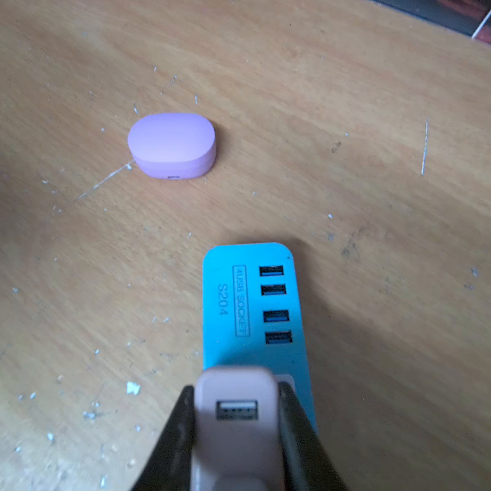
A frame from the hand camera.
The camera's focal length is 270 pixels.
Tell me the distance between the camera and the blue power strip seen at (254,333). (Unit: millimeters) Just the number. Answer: 129
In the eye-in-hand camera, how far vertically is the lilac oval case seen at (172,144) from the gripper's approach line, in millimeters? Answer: up: 61
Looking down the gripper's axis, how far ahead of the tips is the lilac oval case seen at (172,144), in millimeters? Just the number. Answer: 129
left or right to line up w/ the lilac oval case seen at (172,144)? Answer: left
